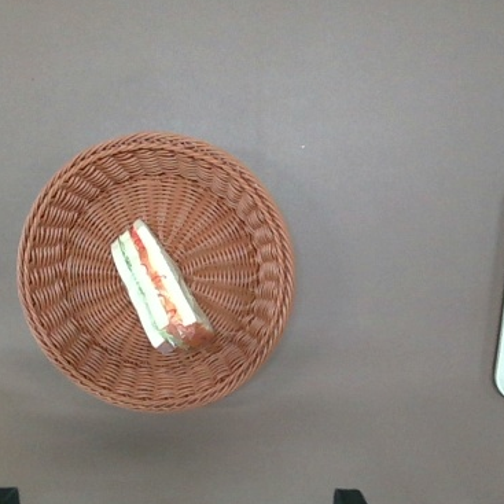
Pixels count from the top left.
Operator: If one were laid flat on top of the other, which could end up completely hidden from above, the basket @ x=219, y=223 or the sandwich?
Robot: the sandwich
Operator: Should a claim that the basket @ x=219, y=223 takes up less space than the sandwich be corrected?
Robot: yes
